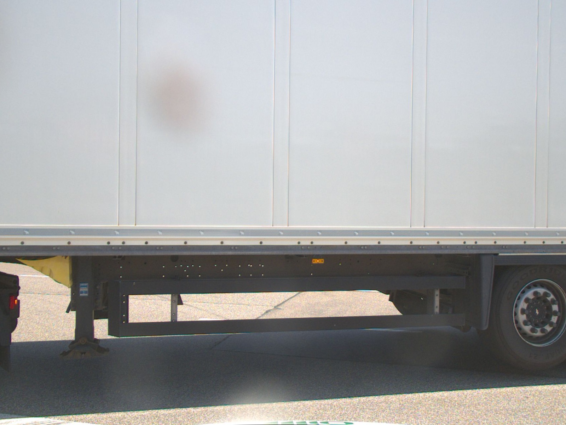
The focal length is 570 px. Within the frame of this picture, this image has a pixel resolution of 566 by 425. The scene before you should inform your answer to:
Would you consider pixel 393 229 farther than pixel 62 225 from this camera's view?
Yes

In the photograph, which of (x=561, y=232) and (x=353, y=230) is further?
(x=561, y=232)

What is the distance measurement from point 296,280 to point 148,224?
2.88 m

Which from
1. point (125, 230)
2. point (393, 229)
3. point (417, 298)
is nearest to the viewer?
point (125, 230)

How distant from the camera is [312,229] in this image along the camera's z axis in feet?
15.3

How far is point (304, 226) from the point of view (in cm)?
500

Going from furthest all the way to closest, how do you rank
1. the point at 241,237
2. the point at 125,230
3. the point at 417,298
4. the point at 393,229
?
1. the point at 417,298
2. the point at 393,229
3. the point at 241,237
4. the point at 125,230

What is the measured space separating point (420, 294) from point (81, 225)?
4106 mm

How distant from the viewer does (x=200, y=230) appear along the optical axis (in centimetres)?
451

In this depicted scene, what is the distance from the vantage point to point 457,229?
4958mm

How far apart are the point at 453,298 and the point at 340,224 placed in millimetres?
1575

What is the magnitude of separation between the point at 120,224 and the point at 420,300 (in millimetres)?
3827

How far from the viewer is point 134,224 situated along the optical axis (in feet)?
15.4

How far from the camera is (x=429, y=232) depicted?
16.1ft

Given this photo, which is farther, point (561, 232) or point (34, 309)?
point (561, 232)

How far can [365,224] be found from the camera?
5.15 metres

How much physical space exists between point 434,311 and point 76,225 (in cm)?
452

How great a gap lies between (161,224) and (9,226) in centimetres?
118

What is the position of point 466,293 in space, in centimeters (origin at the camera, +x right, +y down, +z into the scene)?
(175, 73, 544)

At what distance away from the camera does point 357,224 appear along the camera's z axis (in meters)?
5.13

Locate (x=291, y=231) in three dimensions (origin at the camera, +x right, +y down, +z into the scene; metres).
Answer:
(0.07, 0.15, 4.65)

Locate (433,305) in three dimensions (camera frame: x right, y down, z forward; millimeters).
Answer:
(1905, 1121, 7236)

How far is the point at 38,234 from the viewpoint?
426 cm
